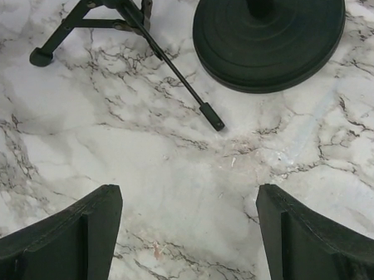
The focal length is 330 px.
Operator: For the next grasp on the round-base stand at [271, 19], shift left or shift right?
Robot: right
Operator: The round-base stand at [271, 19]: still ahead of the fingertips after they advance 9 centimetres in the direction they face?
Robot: yes
